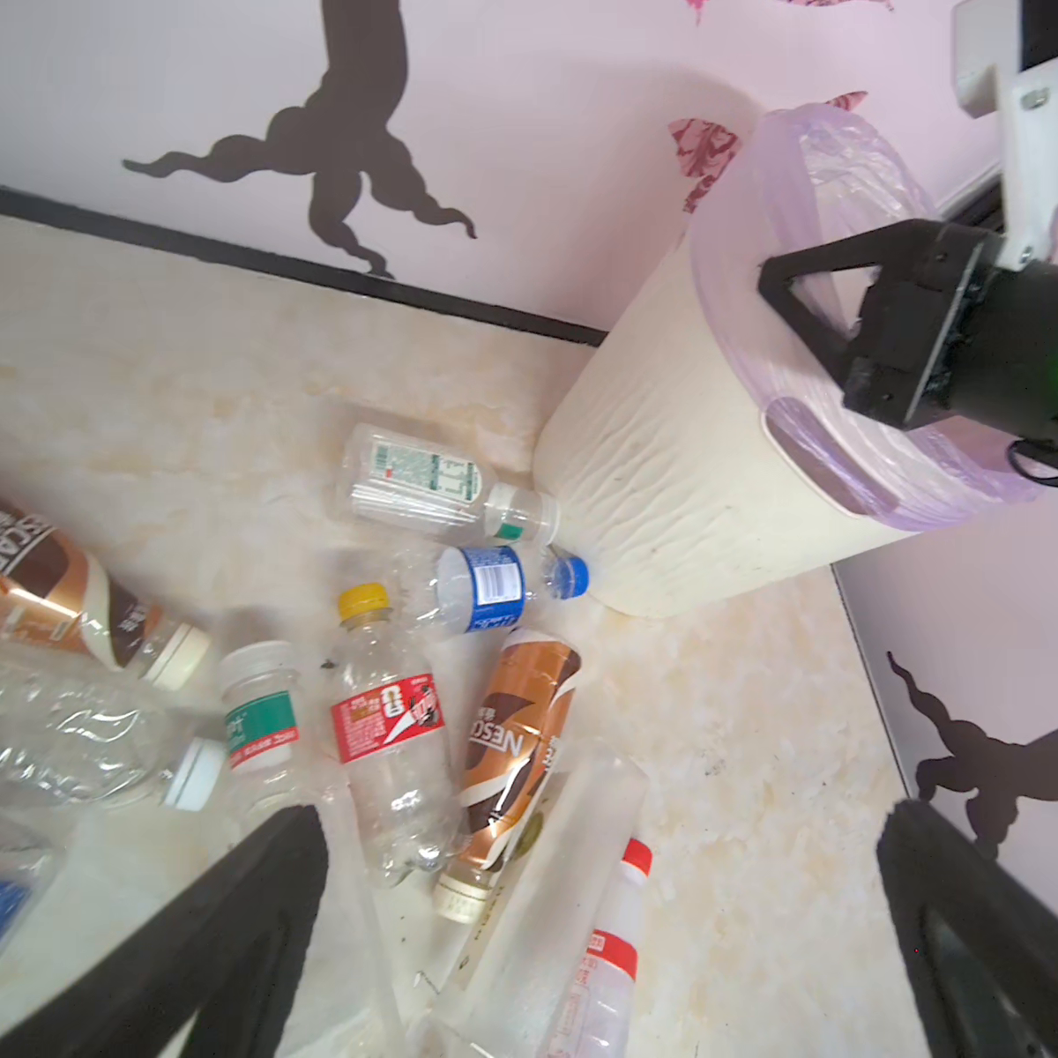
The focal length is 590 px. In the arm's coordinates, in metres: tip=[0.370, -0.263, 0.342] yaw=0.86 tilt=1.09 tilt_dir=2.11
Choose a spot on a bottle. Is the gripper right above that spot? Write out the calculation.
Bottle: pixel (386, 718)
Where the gripper would land: (293, 871)
Gap right in the picture ≈ 0.024 m
Gap up in the picture ≈ 0.071 m
Picture right, in the arm's axes = (cos(yaw), sin(yaw)) = (cos(0.86), sin(0.86)) = (0.652, 0.758)
Picture up, in the arm's axes = (-sin(yaw), cos(yaw)) = (-0.758, 0.652)
Move = gap right × picture right + gap up × picture up = 0.024 × (0.652, 0.758) + 0.071 × (-0.758, 0.652) = (-0.038, 0.064) m
New position = tip + move = (0.370, -0.263) + (-0.038, 0.064) = (0.332, -0.199) m
Length of the move = √((-0.038)² + 0.064²) = 0.074 m
Lined up (within 0.02 m)? 0.074 ≥ 0.02, so no
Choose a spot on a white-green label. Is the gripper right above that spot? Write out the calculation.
White-green label: pixel (404, 465)
Where the gripper would land: (293, 871)
Gap right in the picture ≈ 0.008 m
Gap up in the picture ≈ 0.222 m
Picture right, in the arm's axes = (cos(yaw), sin(yaw)) = (cos(0.86), sin(0.86)) = (0.652, 0.758)
Picture up, in the arm's axes = (-sin(yaw), cos(yaw)) = (-0.758, 0.652)
Move = gap right × picture right + gap up × picture up = 0.008 × (0.652, 0.758) + 0.222 × (-0.758, 0.652) = (-0.163, 0.151) m
New position = tip + move = (0.370, -0.263) + (-0.163, 0.151) = (0.207, -0.112) m
Length of the move = √((-0.163)² + 0.151²) = 0.222 m
Lined up (within 0.02 m)? 0.222 ≥ 0.02, so no
